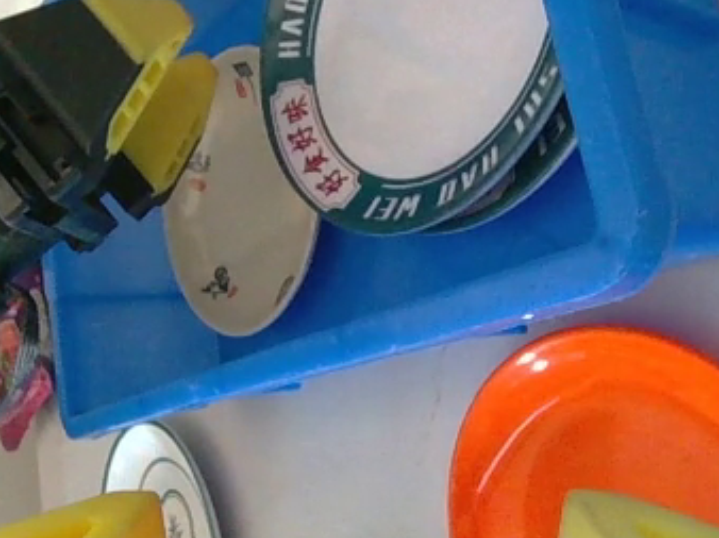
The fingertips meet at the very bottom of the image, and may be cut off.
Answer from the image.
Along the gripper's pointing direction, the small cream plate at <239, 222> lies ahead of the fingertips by 35 cm.
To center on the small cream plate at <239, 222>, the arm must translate left.
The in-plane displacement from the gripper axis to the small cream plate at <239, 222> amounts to 7 cm to the left and 13 cm down.
